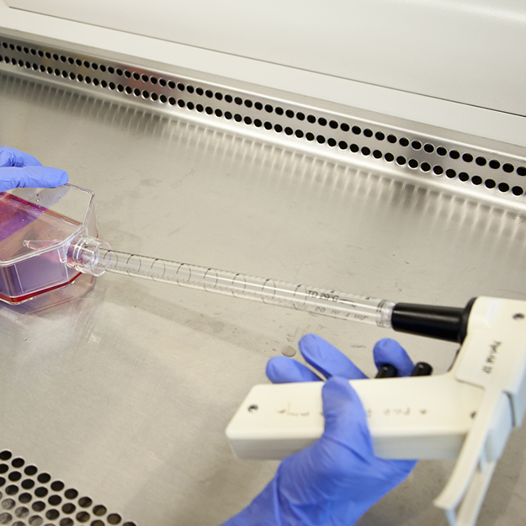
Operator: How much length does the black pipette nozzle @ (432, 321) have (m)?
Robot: ~0.054 meters.
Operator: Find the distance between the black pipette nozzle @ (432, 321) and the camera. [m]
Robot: ~0.626 meters.
